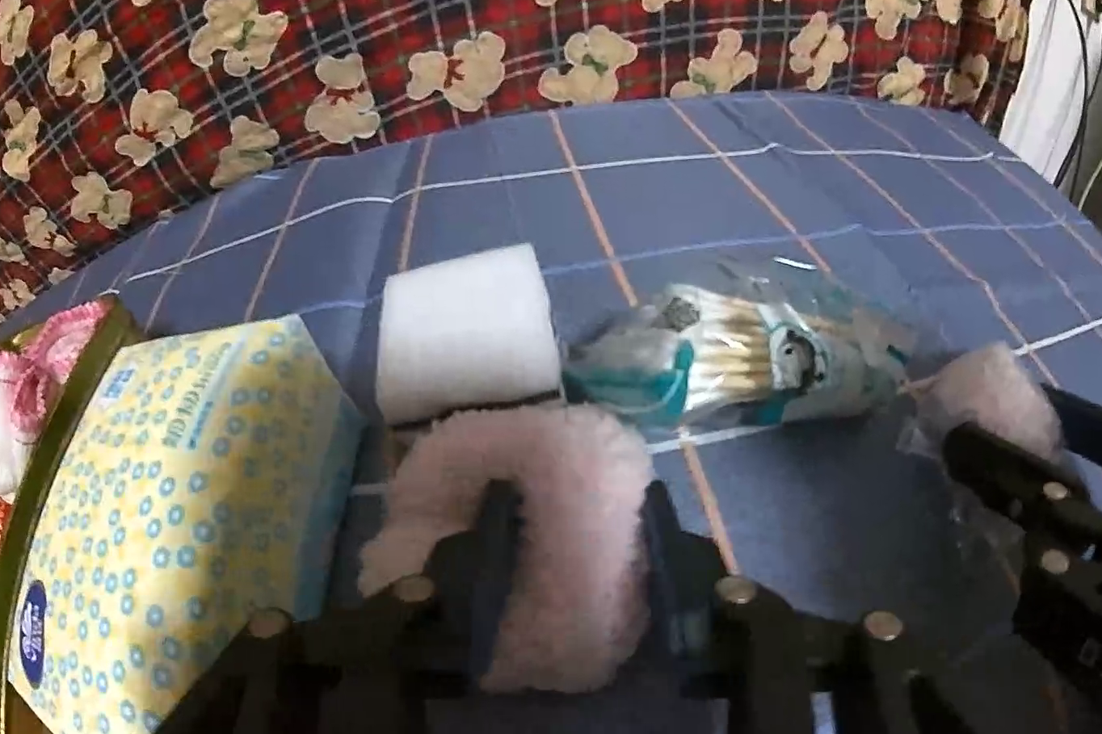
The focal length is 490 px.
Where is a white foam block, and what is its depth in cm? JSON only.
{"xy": [466, 329], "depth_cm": 13.2}
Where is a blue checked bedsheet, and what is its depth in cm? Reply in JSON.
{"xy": [793, 208], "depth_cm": 22.8}
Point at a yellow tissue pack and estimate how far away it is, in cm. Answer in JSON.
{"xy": [171, 507], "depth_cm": 7.5}
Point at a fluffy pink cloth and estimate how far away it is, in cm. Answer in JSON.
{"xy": [543, 467], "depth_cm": 11.2}
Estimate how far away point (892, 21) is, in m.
0.293
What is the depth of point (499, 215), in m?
0.237
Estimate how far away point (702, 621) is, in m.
0.072
